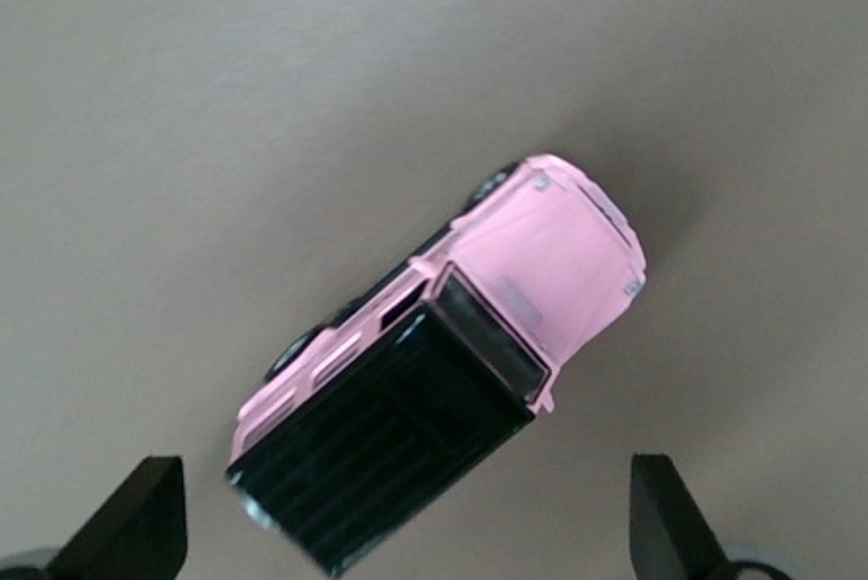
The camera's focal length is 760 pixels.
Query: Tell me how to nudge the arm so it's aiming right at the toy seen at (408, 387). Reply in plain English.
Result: Relative to where the gripper currently aims, the toy seen at (408, 387) lies 0.2 centimeters to the left and 0.9 centimeters up.
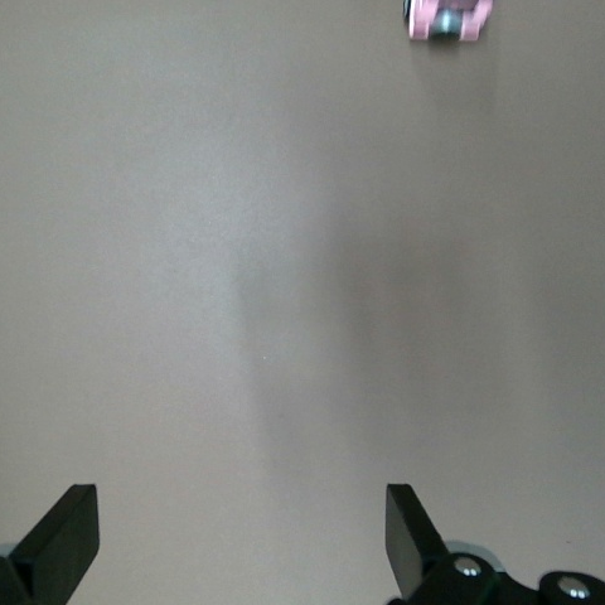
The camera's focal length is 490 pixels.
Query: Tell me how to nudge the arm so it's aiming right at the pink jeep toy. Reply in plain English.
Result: Relative to where the gripper currently aims, the pink jeep toy lies 13.7 centimeters to the right and 25.3 centimeters up.
